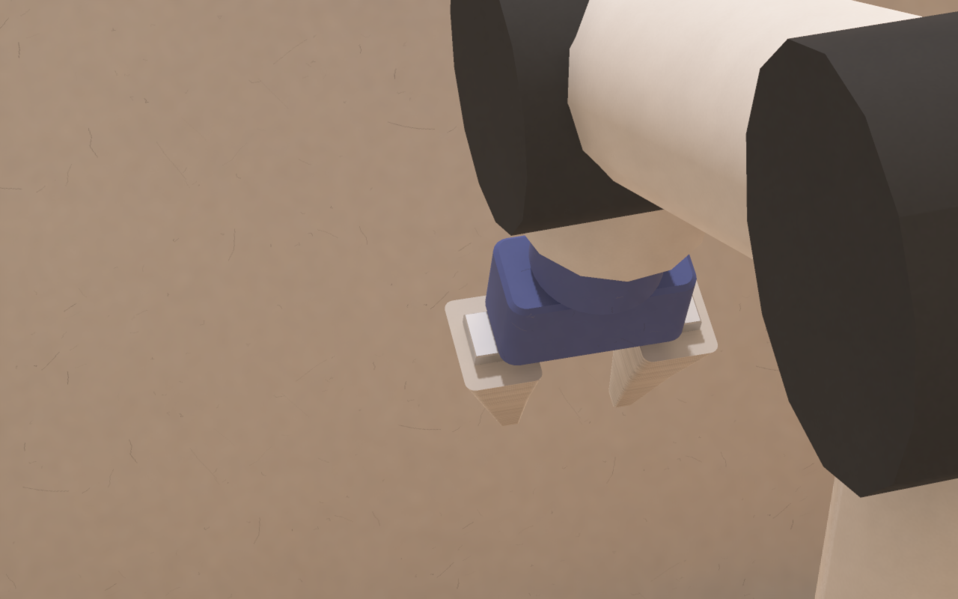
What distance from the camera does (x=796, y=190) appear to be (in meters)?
0.51

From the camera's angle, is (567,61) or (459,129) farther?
(459,129)

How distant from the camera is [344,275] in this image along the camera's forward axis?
1.12 m

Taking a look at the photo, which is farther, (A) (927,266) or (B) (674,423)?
(B) (674,423)

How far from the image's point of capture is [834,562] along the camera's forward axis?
570mm

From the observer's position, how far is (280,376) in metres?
1.15

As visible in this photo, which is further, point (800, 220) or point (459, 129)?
point (459, 129)

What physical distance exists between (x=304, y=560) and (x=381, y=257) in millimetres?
188

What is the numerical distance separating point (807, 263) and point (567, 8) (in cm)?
25.7

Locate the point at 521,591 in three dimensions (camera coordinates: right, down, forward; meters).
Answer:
(0.022, 0.149, 1.285)

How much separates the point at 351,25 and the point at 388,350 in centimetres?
18.1

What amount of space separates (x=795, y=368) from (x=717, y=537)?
77.7cm

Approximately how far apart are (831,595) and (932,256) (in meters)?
0.14

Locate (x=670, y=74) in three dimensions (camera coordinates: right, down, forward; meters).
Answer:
(0.050, -0.058, 0.652)

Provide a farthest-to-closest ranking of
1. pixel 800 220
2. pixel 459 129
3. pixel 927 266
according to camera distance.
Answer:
pixel 459 129 > pixel 800 220 > pixel 927 266

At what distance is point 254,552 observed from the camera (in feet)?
4.01

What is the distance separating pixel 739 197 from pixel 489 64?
0.636 feet

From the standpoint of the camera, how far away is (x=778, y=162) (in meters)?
0.51

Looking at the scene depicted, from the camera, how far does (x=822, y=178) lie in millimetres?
490

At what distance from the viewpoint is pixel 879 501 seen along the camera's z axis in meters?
0.54

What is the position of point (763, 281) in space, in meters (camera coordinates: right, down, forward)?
(0.061, -0.004, 0.537)

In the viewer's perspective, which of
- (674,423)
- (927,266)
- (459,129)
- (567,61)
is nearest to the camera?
(927,266)

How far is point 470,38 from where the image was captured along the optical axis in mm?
796
